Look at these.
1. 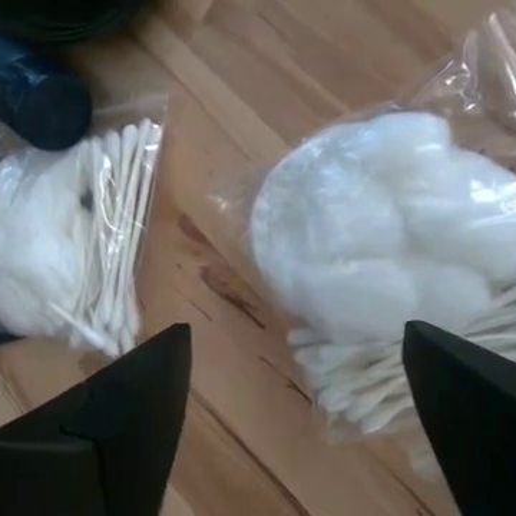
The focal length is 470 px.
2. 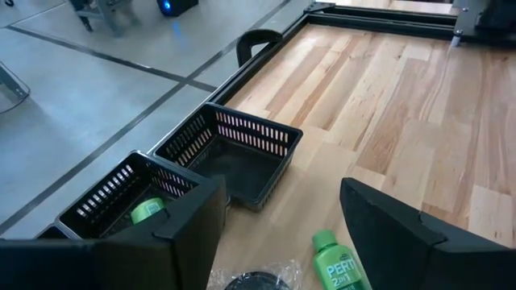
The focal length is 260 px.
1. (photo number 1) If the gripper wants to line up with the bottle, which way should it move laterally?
Left.
